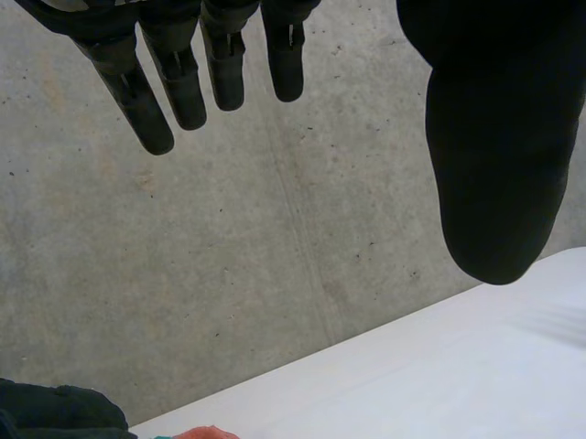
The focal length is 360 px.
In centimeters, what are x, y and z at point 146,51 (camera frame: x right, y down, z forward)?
(-26.4, -30.8, 64.2)

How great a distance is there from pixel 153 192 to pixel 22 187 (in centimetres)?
20.5

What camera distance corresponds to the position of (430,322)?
682mm

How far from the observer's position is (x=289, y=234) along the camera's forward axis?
2.295 ft

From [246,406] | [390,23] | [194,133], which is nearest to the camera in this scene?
[246,406]

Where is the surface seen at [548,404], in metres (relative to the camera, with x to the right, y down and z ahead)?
(0.270, 0.194, 0.378)

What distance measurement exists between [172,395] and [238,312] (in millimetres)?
185

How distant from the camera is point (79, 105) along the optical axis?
614mm

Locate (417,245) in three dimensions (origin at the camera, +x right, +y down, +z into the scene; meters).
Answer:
(0.263, 0.049, 0.768)

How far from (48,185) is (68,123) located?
11.2 centimetres

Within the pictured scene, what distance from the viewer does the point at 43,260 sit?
59.5 cm

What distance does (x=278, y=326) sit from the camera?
68.9cm

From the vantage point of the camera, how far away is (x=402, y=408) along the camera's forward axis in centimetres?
44.5

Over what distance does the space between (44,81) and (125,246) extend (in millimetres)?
309

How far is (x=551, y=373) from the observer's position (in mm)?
425

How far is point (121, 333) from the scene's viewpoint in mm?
620

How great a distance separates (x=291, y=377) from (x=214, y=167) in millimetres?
401

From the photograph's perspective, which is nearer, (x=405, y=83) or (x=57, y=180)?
(x=57, y=180)

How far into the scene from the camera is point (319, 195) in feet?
2.350

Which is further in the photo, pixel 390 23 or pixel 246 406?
pixel 390 23

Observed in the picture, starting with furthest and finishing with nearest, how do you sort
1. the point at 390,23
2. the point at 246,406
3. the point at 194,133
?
the point at 390,23, the point at 194,133, the point at 246,406

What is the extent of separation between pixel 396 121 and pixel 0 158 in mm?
730

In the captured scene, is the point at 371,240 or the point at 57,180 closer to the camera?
the point at 57,180
